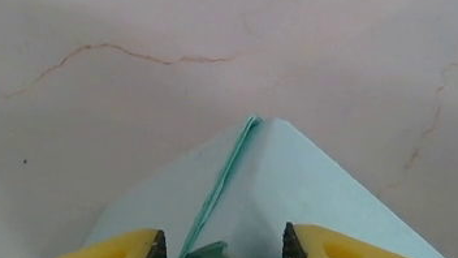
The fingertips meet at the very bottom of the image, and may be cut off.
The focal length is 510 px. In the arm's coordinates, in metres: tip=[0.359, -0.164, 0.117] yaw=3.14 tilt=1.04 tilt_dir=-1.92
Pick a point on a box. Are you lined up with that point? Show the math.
Box: pixel (319, 183)
Spot straight below the gripper: (223, 255)
Offset right in the image ≈ 0.024 m
Offset up in the image ≈ 0.016 m
Image right, in the arm's axes = (cos(yaw), sin(yaw)) = (cos(3.14), sin(3.14)) = (-1.000, 0.002)
Image up, in the arm's axes = (-sin(yaw), cos(yaw)) = (-0.002, -1.000)
Move = offset right · image right + offset up · image up = 0.024 · (-1.000, 0.002) + 0.016 · (-0.002, -1.000) = (-0.024, -0.016) m
New position = tip + move = (0.359, -0.164) + (-0.024, -0.016) = (0.335, -0.180) m
Distance to move = √((-0.024)² + (-0.016)²) = 0.029 m
Lined up (within 0.02 m)? 0.029 ≥ 0.02, so no
